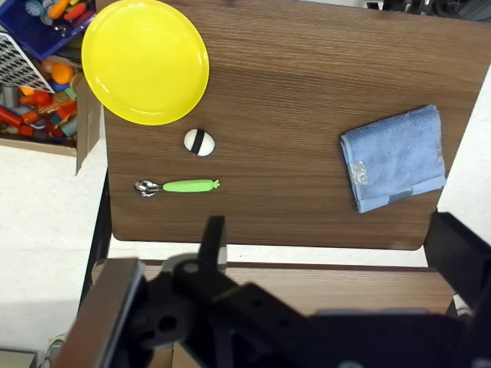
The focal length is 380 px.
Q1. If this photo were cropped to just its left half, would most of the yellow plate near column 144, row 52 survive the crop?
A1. Yes.

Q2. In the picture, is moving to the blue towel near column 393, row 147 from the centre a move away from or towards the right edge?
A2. Towards.

